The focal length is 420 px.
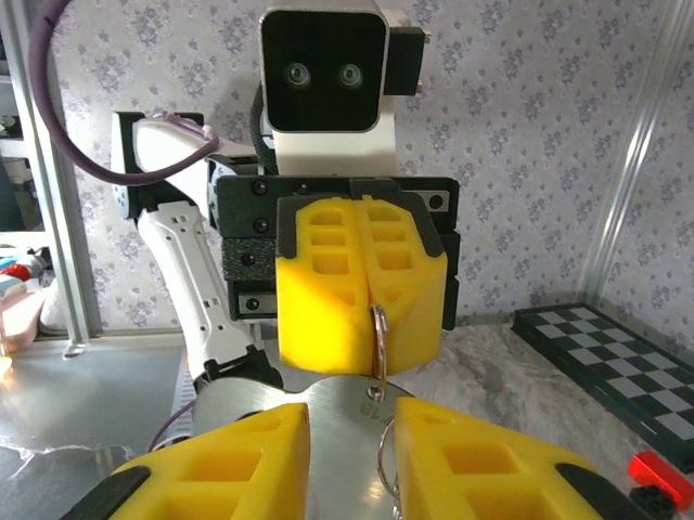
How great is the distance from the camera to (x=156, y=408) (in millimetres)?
576

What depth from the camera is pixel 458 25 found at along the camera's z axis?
676 millimetres

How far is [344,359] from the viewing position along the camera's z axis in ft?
0.349

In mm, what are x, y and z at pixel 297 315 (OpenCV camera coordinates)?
(-14, 15, 116)

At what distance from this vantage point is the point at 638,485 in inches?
20.29

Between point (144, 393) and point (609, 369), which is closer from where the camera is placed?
point (144, 393)

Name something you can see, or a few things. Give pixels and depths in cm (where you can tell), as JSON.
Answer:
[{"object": "keyring", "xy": [378, 325]}, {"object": "key", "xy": [338, 402], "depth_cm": 11.0}]

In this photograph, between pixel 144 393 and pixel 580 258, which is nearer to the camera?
pixel 144 393

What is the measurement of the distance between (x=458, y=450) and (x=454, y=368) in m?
0.677

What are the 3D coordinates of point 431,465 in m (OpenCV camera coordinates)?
(0.013, 0.031, 0.064)

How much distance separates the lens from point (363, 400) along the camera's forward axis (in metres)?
0.108

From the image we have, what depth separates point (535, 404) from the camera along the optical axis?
0.641 metres

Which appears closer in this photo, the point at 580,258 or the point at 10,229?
the point at 580,258

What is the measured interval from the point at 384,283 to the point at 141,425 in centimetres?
55.7

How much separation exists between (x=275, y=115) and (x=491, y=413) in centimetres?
59.0

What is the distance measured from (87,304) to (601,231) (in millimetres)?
1003

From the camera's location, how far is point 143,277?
2.353ft

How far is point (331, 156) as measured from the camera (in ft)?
0.558
